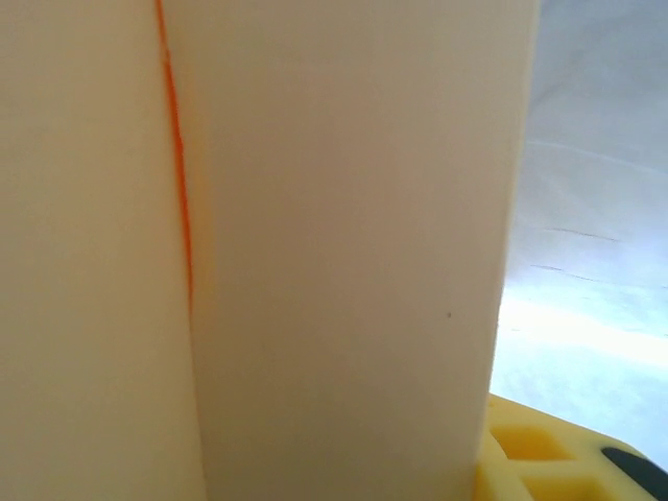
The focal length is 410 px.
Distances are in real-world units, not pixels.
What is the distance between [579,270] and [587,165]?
41 mm

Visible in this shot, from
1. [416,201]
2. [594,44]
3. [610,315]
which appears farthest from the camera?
[610,315]

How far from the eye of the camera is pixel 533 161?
0.157 metres

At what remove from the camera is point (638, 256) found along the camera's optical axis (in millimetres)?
145

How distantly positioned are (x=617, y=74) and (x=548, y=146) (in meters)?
0.029

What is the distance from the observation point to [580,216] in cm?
15.3

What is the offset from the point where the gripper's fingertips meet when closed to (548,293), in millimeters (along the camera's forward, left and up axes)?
(78, -90, 18)

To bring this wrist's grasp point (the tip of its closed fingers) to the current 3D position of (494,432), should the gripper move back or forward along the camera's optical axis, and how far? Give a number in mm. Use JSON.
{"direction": "back", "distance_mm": 26}

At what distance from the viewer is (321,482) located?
0.202ft

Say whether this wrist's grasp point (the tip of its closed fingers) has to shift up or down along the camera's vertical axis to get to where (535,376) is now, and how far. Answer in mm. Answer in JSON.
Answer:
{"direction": "down", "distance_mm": 22}

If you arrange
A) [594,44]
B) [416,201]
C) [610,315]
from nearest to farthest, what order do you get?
[416,201] → [594,44] → [610,315]

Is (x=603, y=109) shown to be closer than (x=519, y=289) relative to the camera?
Yes

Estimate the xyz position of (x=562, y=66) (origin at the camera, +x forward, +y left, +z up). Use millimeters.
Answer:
(140, -81, 64)

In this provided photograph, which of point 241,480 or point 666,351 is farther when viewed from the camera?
point 666,351

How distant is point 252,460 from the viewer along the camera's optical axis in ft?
0.197

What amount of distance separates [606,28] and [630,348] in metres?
0.115

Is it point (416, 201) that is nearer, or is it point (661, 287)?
point (416, 201)

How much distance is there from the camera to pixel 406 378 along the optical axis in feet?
0.197

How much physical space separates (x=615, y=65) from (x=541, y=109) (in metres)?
0.024

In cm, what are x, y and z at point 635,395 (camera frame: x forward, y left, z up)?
(16.2, -12.2, -5.7)

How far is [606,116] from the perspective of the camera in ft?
0.450

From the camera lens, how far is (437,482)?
61 mm

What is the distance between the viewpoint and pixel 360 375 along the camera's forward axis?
60mm

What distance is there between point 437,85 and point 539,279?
5.63 inches

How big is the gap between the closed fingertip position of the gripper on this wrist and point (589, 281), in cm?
12.2

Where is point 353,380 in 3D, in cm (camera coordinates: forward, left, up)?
(6.0, -0.4, -1.9)

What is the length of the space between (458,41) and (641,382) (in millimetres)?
169
